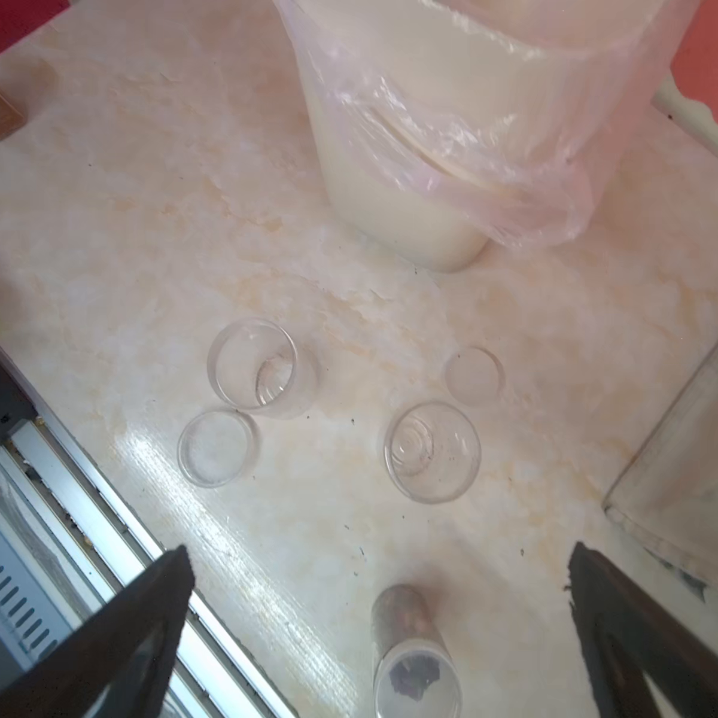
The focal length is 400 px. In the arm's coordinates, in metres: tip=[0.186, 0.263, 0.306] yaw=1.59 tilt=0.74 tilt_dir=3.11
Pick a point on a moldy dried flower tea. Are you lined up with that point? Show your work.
Moldy dried flower tea: at (412, 675)
Going straight down, the gripper lands at: (365, 495)
Gap right in the image ≈ 0.030 m
Gap up in the image ≈ -0.094 m
Image right, in the arm's axes = (cos(yaw), sin(yaw)) = (cos(1.59), sin(1.59)) = (-0.019, 1.000)
Image up, in the arm's axes = (-sin(yaw), cos(yaw)) = (-1.000, -0.019)
Move = gap right × image right + gap up × image up = 0.030 × (-0.019, 1.000) + (-0.094) × (-1.000, -0.019) = (0.093, 0.032) m
Target = tip + move = (0.186, 0.263) + (0.093, 0.032) = (0.279, 0.295) m
Distance to move = √(0.093² + 0.032²) = 0.098 m
Lined up (within 0.02 m)? 0.098 ≥ 0.02, so no
